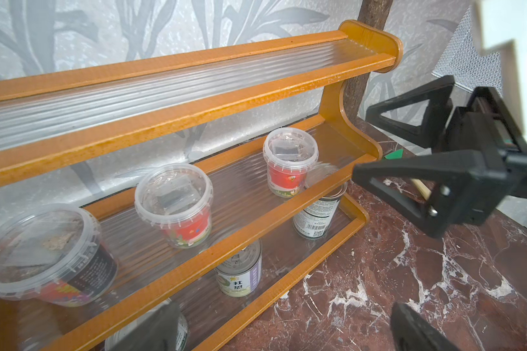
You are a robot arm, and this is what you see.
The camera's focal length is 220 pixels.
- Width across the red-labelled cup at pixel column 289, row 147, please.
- ~5.9 centimetres
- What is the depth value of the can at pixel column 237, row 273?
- ~28.9 centimetres
